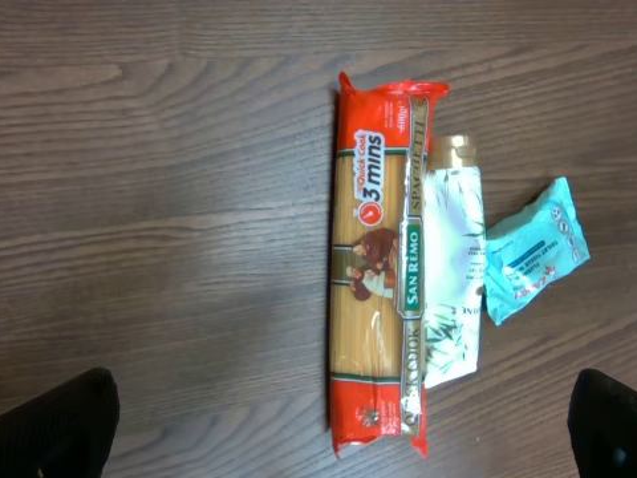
gripper to the spaghetti packet located at (377, 400): go left or go right? Reply in plain English.
Answer:
Right for the spaghetti packet located at (377, 400).
Determine if the end effector, advanced 0.07 meters along its pointing direction, would still be short of the spaghetti packet located at (377, 400). True or false?
Answer:
True.
How far is the mint-green packet located at (536, 239) from my fingertips? Reply in plain English.
Answer:
Close to 0.348 meters.
What up/down adjustment of the end effector, in its own frame, centers it on the spaghetti packet located at (377, 400)? Reply in plain English.
Answer:
Just 0.190 meters down.
